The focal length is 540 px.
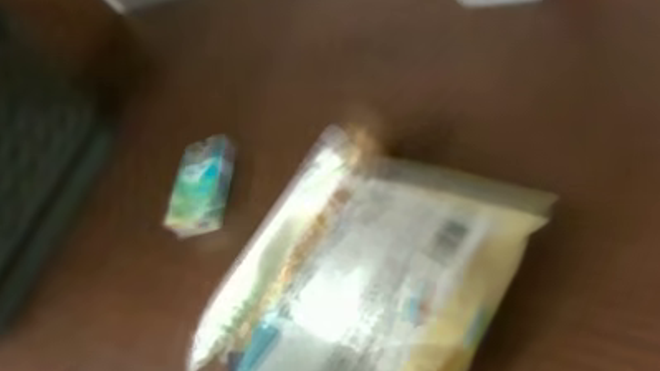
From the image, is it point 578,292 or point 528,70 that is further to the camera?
point 528,70

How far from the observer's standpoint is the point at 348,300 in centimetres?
30.7

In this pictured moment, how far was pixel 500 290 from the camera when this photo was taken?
0.275 m

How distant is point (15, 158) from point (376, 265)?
1.679ft

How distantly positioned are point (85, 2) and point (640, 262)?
973 mm

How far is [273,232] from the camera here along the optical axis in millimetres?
387

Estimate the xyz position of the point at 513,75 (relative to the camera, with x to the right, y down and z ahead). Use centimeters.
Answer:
(13.8, -8.2, 39.9)

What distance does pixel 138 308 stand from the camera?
0.512m

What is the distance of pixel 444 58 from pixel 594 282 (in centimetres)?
23.4

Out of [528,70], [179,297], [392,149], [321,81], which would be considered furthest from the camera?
[321,81]

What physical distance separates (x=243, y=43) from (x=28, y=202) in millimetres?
319

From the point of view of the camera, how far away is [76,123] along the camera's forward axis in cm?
69.1

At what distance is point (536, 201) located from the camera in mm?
333

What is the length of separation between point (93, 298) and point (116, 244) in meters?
0.064

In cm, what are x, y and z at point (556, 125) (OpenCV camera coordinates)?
(15.2, -4.0, 35.5)

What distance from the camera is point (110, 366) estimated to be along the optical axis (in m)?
0.491

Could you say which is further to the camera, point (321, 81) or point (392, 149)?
point (321, 81)

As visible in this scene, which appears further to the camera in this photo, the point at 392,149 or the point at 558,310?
the point at 392,149

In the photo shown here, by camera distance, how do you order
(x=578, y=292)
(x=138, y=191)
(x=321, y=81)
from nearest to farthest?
(x=578, y=292), (x=321, y=81), (x=138, y=191)

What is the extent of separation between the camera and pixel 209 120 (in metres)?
0.624

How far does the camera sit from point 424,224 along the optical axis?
1.013 ft

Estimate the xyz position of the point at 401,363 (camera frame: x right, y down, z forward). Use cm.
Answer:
(3.6, 9.0, 26.7)

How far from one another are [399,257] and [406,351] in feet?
0.184
